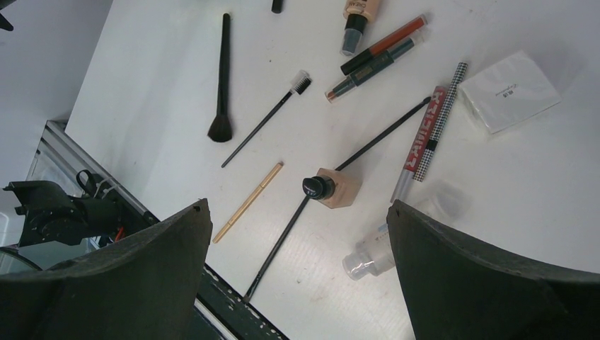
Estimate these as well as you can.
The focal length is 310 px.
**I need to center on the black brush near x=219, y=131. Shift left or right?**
left

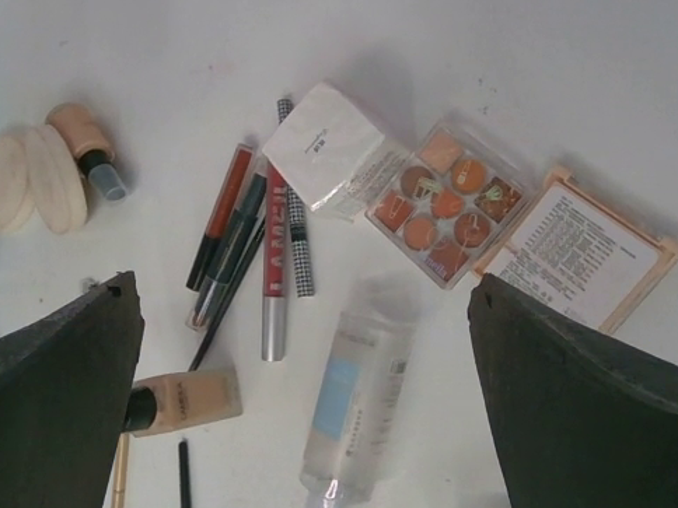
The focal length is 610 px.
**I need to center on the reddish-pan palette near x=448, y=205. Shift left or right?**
right

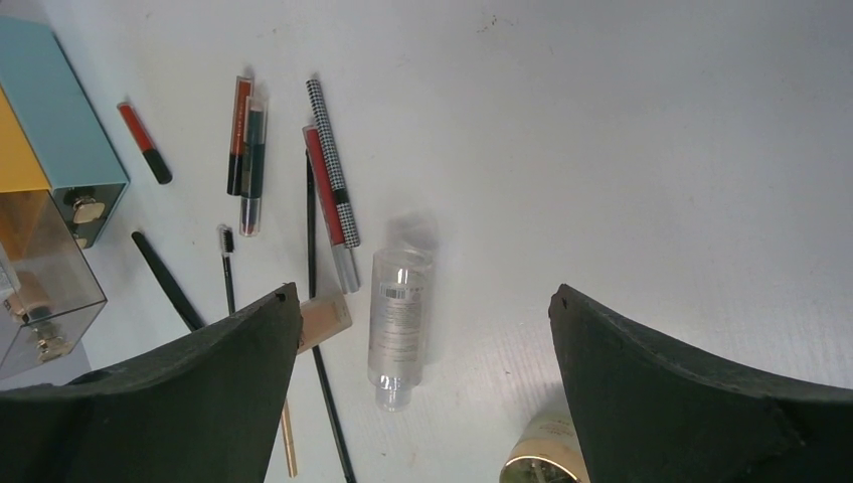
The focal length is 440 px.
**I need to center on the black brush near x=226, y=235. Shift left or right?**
left

